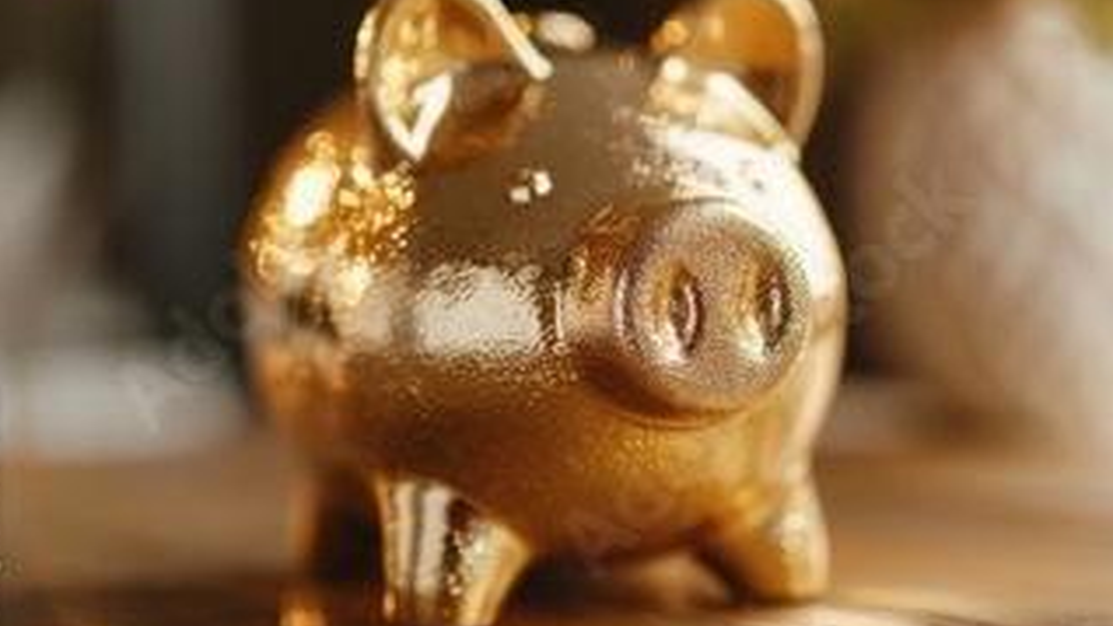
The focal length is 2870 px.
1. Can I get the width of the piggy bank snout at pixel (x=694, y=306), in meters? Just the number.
0.038
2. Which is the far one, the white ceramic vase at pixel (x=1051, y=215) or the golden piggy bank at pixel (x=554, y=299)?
white ceramic vase
